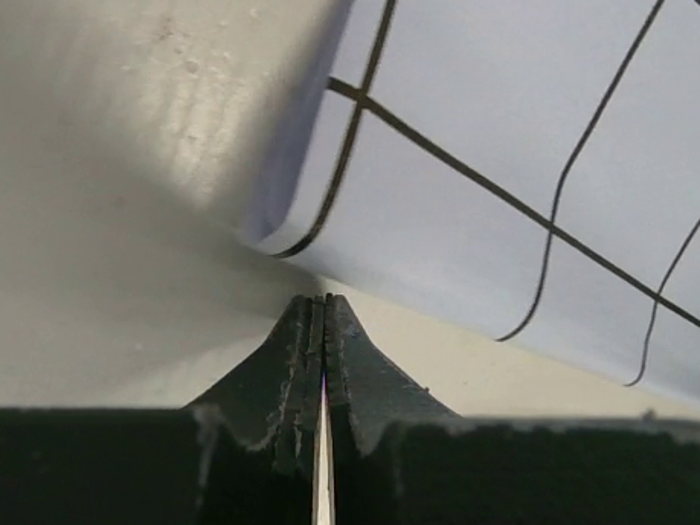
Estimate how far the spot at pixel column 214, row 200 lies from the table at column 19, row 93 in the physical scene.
1.7 inches
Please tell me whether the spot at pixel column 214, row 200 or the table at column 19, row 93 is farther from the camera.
the spot at pixel column 214, row 200
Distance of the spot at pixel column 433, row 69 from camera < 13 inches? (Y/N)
Y
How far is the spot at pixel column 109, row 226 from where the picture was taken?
4.6 inches
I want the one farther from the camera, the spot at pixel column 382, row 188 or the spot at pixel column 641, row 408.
the spot at pixel column 641, row 408
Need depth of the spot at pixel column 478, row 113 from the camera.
6.0 inches
